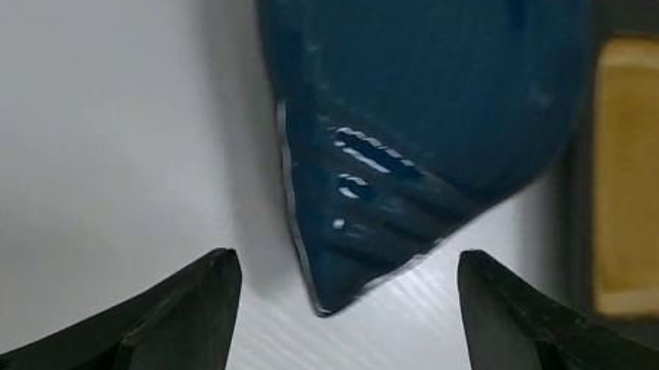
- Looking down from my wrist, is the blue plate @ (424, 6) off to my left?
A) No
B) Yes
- A
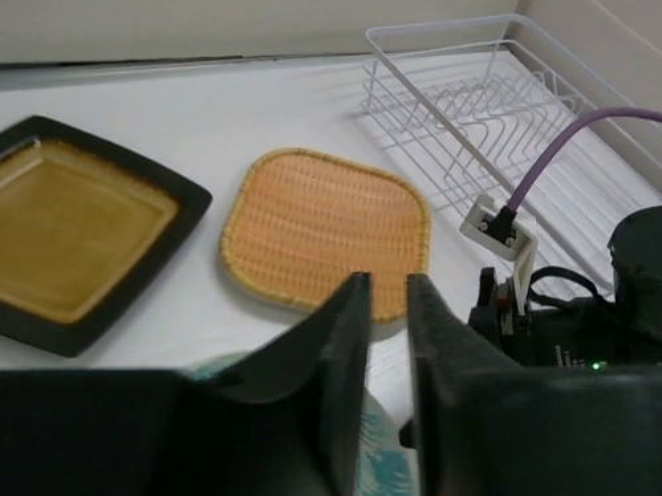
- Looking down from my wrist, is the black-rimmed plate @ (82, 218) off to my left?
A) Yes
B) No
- A
